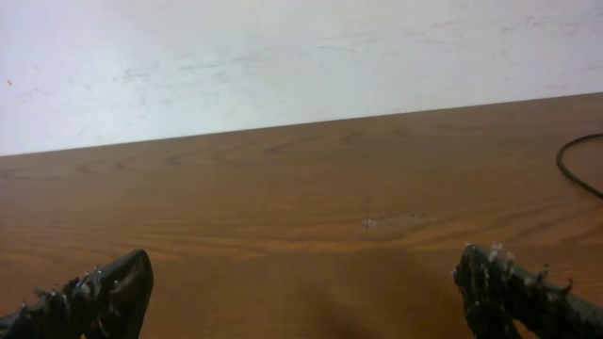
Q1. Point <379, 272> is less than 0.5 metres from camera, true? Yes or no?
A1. Yes.

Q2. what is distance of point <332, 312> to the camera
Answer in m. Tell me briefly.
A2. 0.262 metres.

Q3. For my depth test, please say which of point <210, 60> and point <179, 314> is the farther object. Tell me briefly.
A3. Point <210, 60> is the more distant one.

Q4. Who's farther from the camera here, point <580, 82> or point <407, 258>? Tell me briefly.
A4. Point <580, 82>, by depth.

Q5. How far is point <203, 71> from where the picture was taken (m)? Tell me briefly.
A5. 0.578 metres.

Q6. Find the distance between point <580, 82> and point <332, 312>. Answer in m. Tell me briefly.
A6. Looks like 0.582 metres.

